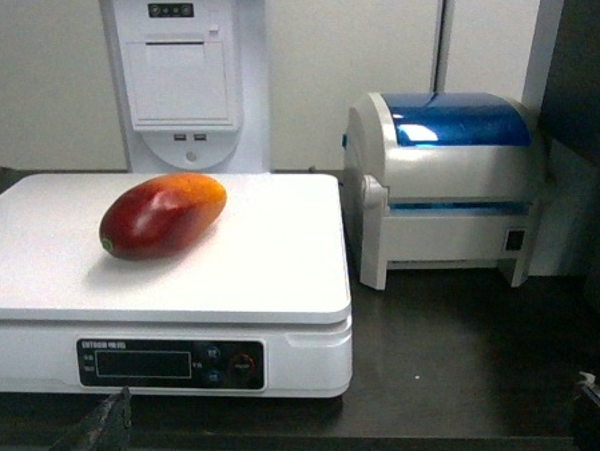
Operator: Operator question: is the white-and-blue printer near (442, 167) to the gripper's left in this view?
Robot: no
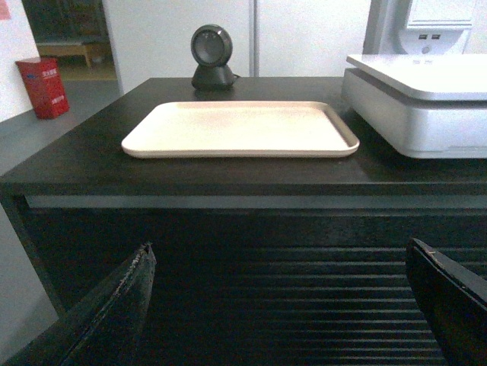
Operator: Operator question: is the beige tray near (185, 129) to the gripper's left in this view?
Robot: yes
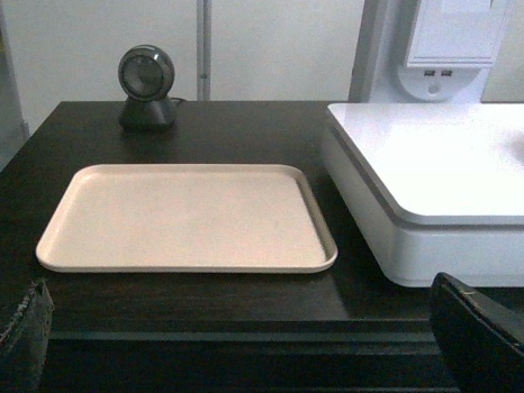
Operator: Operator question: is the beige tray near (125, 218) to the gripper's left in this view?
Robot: yes
